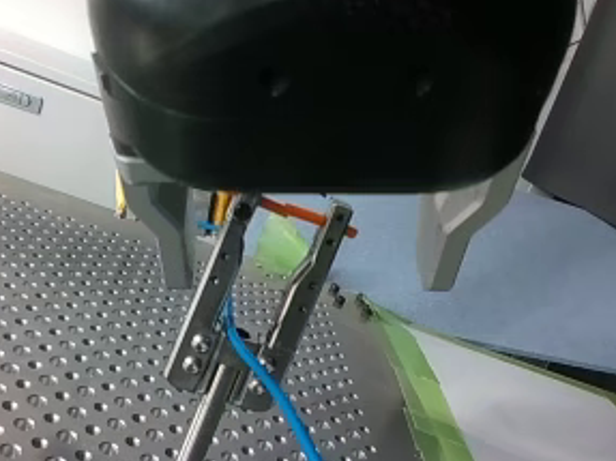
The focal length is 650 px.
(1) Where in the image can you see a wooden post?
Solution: I don't see the wooden post anywhere in the frame.
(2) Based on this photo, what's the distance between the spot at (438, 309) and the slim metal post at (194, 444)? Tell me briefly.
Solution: 585 millimetres or so.
